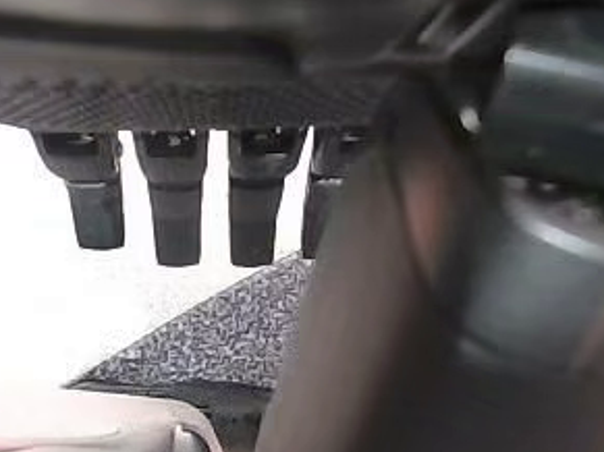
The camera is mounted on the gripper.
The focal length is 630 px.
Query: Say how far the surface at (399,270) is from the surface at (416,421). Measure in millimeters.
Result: 16 mm
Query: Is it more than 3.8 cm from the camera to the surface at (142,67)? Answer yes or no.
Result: Yes
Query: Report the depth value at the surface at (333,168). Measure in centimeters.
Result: 13.6 cm
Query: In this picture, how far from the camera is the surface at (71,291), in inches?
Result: 19.0 in
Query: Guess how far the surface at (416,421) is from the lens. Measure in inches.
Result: 2.6 in
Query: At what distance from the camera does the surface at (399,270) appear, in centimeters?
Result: 6.2 cm
